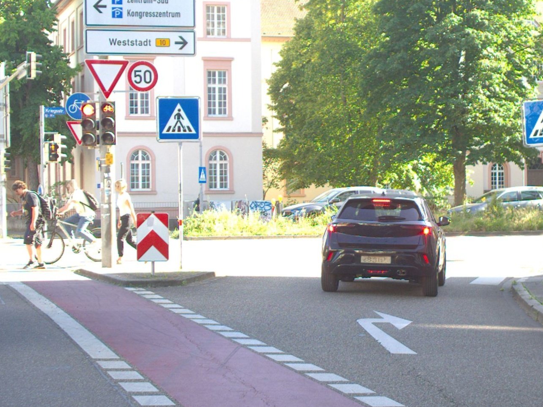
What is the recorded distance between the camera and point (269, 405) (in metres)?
10.4

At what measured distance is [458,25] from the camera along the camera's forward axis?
2610 inches

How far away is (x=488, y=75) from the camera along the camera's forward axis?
220 ft

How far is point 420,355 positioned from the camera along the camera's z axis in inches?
556

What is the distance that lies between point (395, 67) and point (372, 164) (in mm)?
8434

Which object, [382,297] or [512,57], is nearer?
[382,297]

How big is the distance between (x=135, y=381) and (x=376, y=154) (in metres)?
64.8

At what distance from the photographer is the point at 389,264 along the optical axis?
20919 millimetres

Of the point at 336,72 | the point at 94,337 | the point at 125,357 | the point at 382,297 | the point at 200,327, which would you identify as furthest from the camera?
the point at 336,72

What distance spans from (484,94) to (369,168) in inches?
399

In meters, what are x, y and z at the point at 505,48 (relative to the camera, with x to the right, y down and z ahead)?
(10.94, -7.21, 67.88)

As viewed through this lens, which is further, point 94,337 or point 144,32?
point 144,32

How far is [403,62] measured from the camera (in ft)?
222

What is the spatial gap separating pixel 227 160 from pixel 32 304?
56.9 meters

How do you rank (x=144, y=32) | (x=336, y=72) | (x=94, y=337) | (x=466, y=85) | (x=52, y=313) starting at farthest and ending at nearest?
(x=336, y=72), (x=466, y=85), (x=144, y=32), (x=52, y=313), (x=94, y=337)

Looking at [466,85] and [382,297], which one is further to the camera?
[466,85]

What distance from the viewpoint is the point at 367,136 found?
74912mm

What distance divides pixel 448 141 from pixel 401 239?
46166 millimetres

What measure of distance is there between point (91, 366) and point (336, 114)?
63935mm

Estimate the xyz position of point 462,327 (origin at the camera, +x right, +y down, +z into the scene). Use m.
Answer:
(2.27, 1.46, 17.28)

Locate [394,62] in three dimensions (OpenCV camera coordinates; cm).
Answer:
(578, -658, 6847)

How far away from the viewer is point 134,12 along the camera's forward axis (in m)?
27.1

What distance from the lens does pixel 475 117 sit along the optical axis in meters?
66.8
